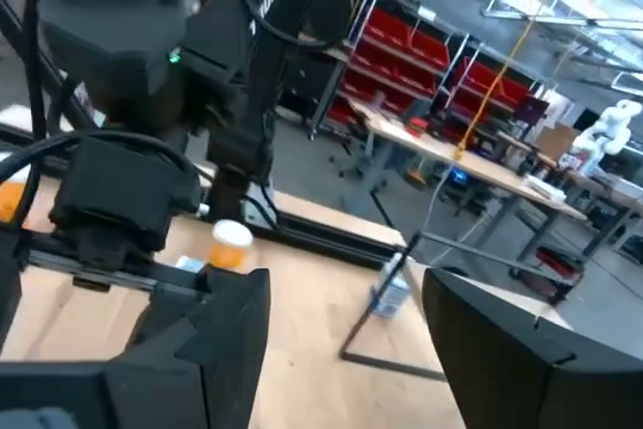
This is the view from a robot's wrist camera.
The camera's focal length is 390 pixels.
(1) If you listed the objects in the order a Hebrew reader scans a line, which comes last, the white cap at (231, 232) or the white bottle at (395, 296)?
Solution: the white cap
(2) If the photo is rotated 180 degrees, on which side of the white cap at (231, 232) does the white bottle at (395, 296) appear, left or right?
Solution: left
